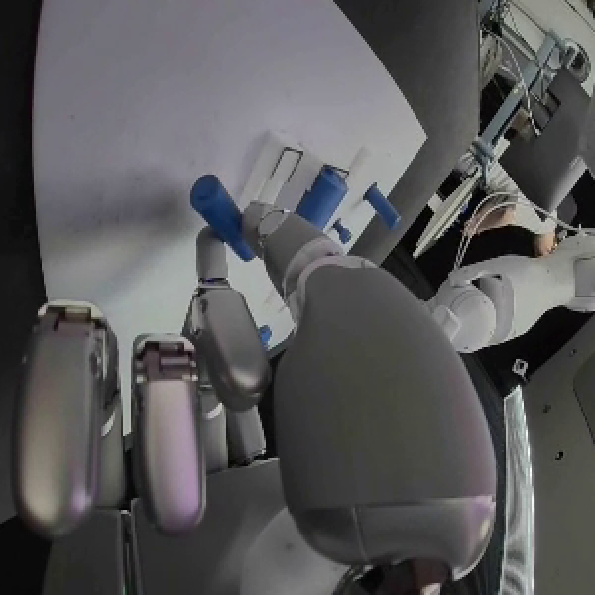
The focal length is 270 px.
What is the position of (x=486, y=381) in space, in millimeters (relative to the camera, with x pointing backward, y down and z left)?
(-2323, 661, -1949)

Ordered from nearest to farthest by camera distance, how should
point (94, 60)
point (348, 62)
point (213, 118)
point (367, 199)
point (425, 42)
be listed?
point (94, 60), point (213, 118), point (348, 62), point (425, 42), point (367, 199)

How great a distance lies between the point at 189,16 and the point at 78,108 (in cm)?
4.6

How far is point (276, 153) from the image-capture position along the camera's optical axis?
13.6 cm

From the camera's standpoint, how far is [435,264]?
2502 mm

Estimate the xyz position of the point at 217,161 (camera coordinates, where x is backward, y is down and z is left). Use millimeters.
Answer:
(-124, -55, 39)

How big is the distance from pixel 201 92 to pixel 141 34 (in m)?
0.033

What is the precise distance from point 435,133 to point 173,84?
0.374 m

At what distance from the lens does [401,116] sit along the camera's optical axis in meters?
0.227

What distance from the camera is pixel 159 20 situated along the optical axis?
6.3 centimetres

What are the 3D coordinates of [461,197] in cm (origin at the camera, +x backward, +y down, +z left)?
(-141.5, -47.9, -98.7)

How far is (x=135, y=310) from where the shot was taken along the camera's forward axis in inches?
5.89

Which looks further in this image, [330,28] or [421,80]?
[421,80]

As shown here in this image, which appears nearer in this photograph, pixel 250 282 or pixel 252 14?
pixel 252 14

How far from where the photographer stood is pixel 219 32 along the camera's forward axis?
0.080 m

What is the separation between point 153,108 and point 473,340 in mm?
439

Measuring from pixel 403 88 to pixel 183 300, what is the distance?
231 mm

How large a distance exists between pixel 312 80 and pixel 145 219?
106 mm

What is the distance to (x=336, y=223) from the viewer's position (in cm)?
26.9

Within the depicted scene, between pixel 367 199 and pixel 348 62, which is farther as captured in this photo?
pixel 367 199

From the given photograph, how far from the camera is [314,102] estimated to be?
14.2 centimetres

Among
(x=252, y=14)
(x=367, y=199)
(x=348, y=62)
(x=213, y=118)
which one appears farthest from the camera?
(x=367, y=199)

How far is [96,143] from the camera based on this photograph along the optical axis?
74 millimetres
